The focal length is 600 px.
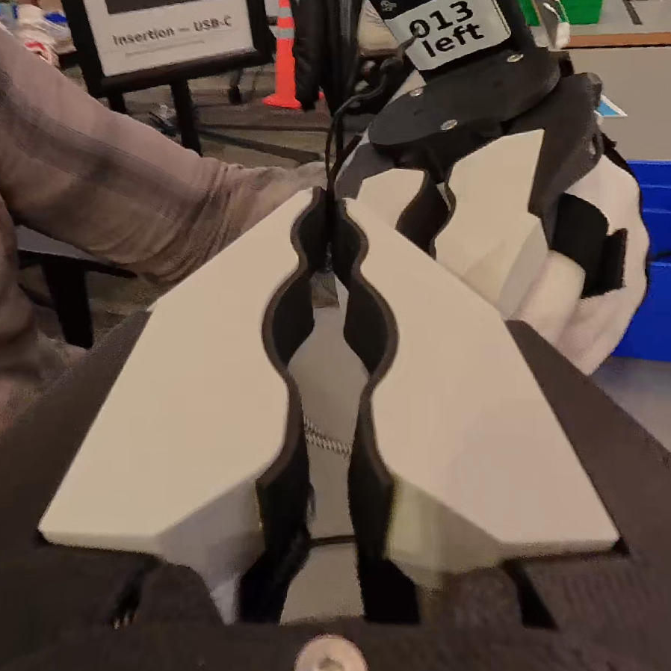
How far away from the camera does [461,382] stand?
0.09 m

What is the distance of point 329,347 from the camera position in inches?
22.10

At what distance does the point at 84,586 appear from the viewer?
6.3 centimetres

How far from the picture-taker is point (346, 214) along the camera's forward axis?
121 millimetres

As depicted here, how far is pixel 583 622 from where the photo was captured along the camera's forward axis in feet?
0.20

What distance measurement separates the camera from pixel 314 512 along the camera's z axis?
42.5cm

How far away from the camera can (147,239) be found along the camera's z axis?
18.13 inches

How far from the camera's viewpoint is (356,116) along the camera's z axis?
2261 millimetres
